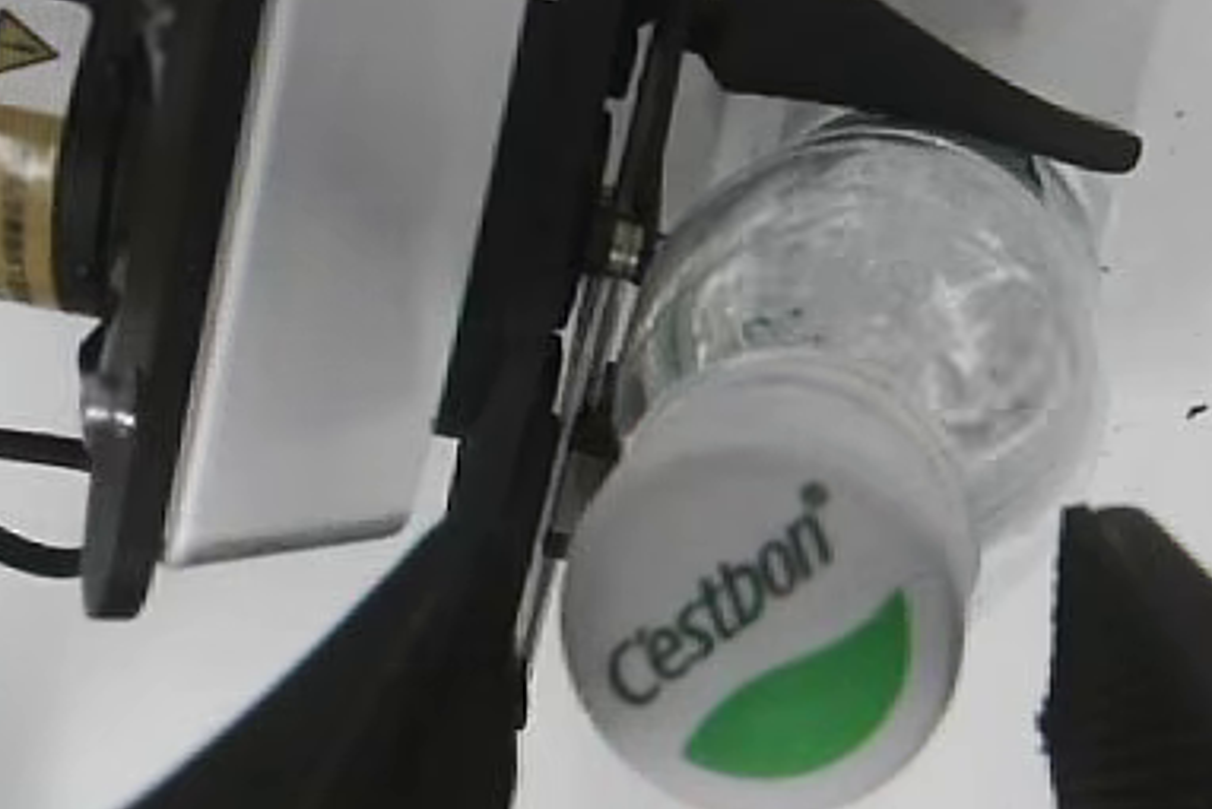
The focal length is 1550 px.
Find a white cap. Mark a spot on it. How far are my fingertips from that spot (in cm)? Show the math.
Where the fingertips would meet: at (787, 625), depth ≈ 12.1 cm
White cap: at (775, 550), depth ≈ 11.6 cm
Forward = object depth - fingertip depth = 11.6 - 12.1 = -0.5 cm
Right of the fingertips ≈ -0.1 cm
Down from the fingertips ≈ -0.7 cm
Total distance = √(forward² + right² + down²) = √((-0.5)² + (-0.1)² + (-0.7)²) = 0.9 cm
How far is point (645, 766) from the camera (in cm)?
12.2
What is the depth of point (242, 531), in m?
0.142
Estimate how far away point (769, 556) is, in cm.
11.6
